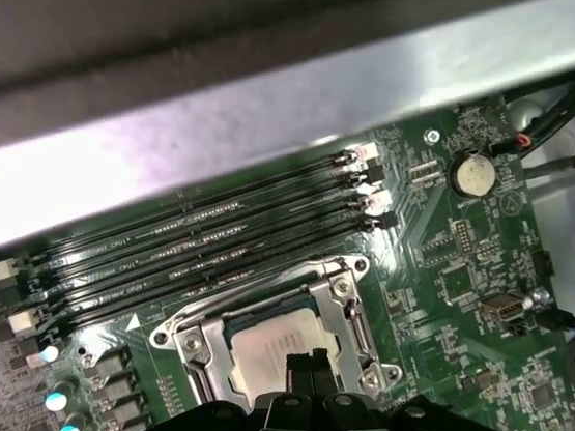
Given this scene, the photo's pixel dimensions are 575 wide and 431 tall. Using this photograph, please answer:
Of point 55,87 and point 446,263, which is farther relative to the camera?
point 446,263

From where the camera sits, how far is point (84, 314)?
0.556 ft

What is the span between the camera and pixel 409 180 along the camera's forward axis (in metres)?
0.194

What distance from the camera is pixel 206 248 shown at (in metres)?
0.177

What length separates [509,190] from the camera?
8.05 inches

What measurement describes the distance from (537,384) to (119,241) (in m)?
0.219

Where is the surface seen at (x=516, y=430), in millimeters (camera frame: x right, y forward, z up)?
(119, 213, -111)

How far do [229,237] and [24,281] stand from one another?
8.0 centimetres

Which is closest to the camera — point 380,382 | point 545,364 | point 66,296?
point 66,296

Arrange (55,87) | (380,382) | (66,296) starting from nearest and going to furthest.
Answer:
(55,87)
(66,296)
(380,382)

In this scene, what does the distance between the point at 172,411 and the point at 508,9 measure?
192mm

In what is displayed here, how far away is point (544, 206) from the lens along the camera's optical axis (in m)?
0.226

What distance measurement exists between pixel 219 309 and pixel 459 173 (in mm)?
126

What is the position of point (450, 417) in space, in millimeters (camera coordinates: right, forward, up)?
(40, 102, -50)

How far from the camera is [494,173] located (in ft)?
0.653

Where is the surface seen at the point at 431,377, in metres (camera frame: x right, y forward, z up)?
(0.071, 0.202, -0.080)

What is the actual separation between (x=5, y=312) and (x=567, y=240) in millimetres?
279

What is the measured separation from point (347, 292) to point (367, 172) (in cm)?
5.4

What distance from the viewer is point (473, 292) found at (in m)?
0.204

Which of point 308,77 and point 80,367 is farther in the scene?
point 80,367

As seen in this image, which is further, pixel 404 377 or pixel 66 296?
pixel 404 377

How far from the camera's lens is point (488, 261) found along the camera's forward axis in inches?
8.05

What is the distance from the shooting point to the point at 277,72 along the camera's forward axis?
0.032 meters
